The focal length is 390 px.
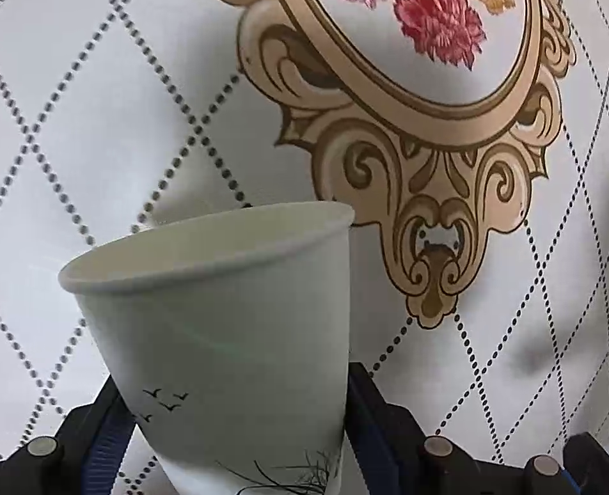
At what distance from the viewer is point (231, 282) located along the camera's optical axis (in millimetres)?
60

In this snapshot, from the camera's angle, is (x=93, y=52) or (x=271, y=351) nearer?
(x=271, y=351)

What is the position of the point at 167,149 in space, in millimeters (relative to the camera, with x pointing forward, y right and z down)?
(127, -46, -35)

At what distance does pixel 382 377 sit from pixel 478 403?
6.1cm

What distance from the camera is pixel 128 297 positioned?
58mm

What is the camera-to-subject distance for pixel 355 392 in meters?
0.099

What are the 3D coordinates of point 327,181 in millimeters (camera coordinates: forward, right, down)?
(141, 9, -24)

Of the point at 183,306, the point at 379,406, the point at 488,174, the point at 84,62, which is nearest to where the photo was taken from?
the point at 183,306

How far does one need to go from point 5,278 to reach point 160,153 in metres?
0.079

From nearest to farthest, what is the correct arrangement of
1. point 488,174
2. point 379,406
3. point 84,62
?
point 379,406, point 84,62, point 488,174

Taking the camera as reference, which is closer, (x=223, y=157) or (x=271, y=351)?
(x=271, y=351)

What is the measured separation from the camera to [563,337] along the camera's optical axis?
7.10 inches

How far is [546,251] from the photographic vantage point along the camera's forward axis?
0.169 m

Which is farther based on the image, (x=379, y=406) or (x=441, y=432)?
(x=441, y=432)

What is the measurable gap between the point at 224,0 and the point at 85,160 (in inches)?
3.14

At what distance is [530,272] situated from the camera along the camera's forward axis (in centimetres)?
16.8

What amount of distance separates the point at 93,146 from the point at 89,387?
93 mm

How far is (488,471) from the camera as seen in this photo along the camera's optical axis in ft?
0.236

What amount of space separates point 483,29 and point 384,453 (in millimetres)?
176

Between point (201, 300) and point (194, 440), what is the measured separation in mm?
35

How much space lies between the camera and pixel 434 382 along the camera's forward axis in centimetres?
16.2

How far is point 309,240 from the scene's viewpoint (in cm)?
6.5

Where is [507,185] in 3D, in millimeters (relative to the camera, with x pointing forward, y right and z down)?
(159, 93, -28)
